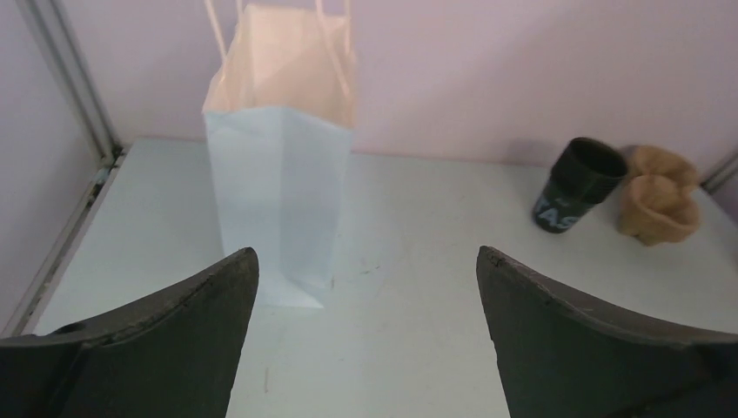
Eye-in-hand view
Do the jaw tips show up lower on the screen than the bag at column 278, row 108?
Yes.
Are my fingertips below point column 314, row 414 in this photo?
No.
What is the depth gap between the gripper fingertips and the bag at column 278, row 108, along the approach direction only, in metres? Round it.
0.15 metres.
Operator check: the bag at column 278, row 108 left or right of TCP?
Left.
